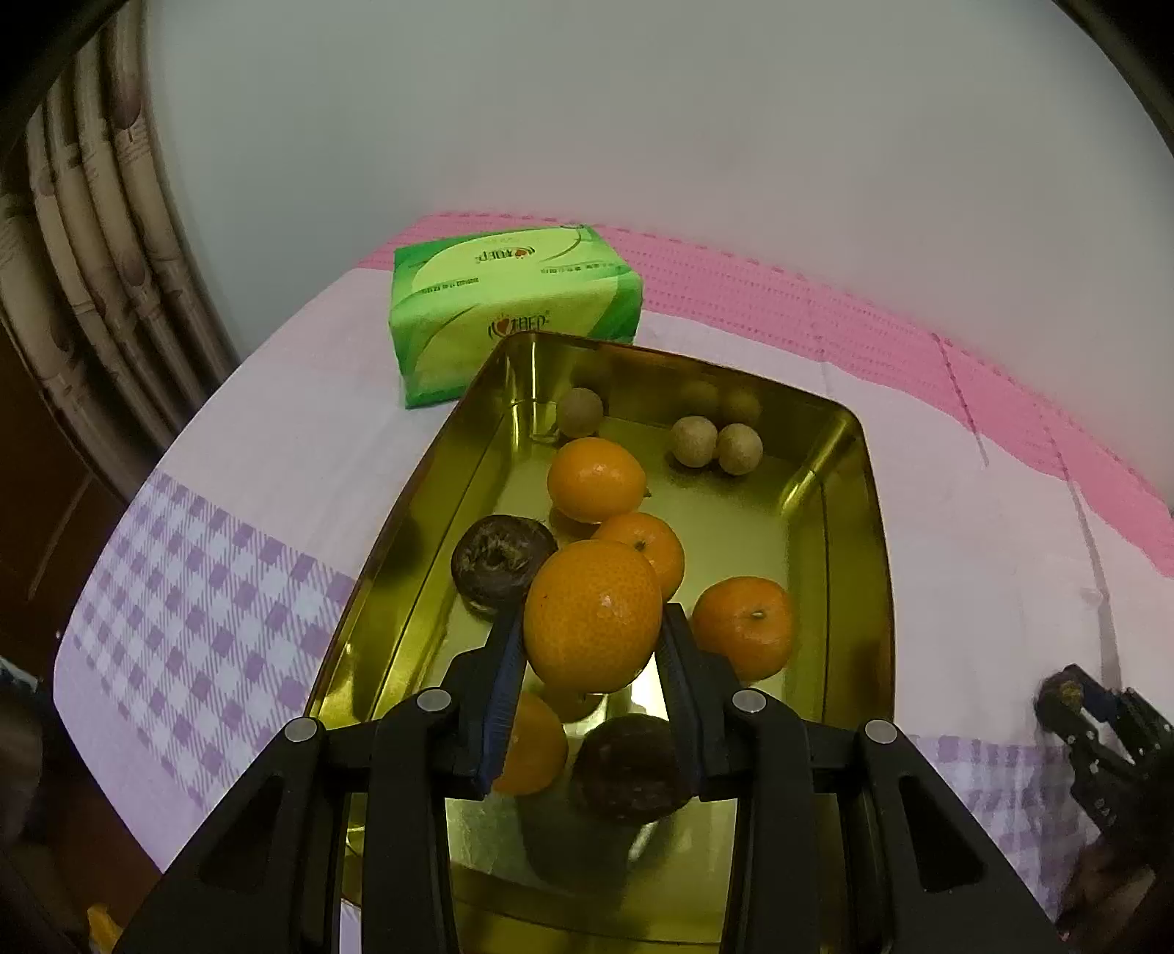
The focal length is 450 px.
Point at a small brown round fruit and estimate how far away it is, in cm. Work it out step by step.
Pixel: (739, 445)
Edges: (739, 423), (739, 475)
Apparent size = 475 − 423 = 52 px
True size ≈ 2.5 cm
Depth = focal length × true size / apparent size = 450 × 2.5 / 52 = 21.6 cm
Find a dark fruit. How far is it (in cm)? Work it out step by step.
Pixel: (499, 555)
Edges: (469, 602), (526, 518)
Apparent size = √((526 − 469)² + (602 − 518)²) = 102 px
True size ≈ 3.9 cm
Depth = focal length × true size / apparent size = 450 × 3.9 / 102 = 17.2 cm
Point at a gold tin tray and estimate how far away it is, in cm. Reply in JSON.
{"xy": [544, 879], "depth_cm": 11.7}
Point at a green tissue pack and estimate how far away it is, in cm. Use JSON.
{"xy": [462, 293], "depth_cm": 20.2}
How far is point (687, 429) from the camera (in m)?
0.212
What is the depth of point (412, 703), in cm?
7.3
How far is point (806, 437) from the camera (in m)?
0.212
